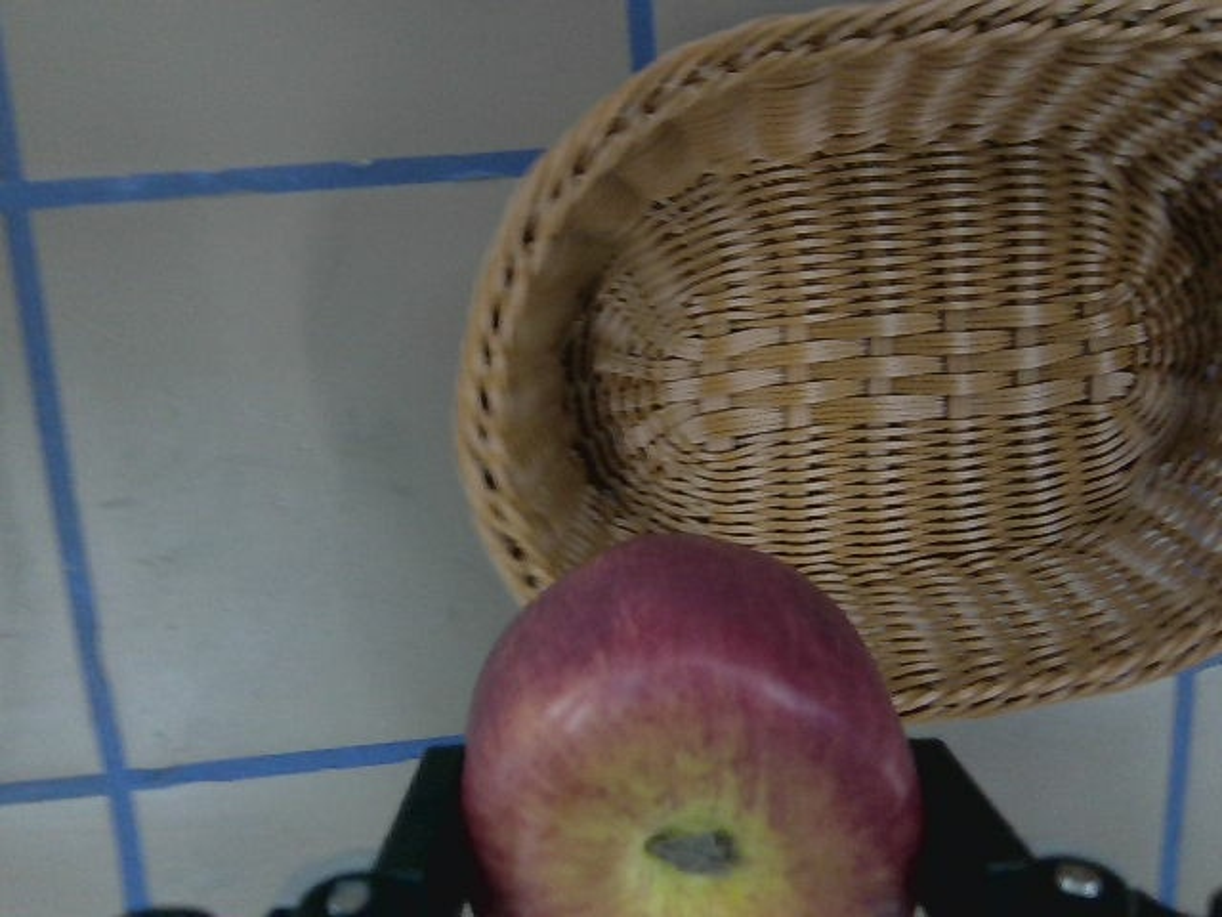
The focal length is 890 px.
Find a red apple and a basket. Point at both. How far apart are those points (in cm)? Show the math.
Red apple: at (688, 767), depth ≈ 12.0 cm
Basket: at (860, 365), depth ≈ 35.0 cm
Difference across the image ≈ 11.7 cm
Depth difference = 35.0 - 12.0 = 23.0 cm
Distance = sqrt(difference across the image^2 + depth difference^2) = sqrt(11.7^2 + 23.0^2) = 25.8 cm
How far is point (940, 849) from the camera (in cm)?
12.7
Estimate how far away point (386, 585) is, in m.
0.36
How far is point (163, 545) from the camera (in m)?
0.35
